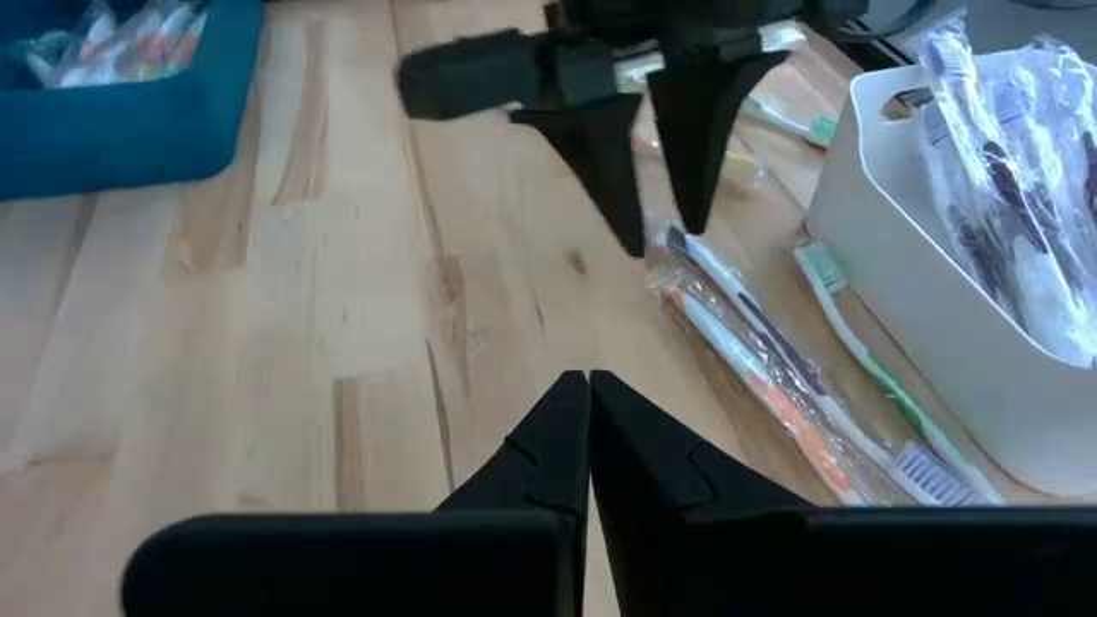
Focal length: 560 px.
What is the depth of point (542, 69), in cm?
18.2
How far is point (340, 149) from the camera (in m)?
0.356
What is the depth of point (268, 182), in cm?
33.6
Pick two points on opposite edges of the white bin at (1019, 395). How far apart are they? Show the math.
True span ≈ 18.3 cm
Opposite edges: (843, 111), (1062, 493)
Apparent span = √((1062 − 843)² + (493 − 111)²) = 440 px
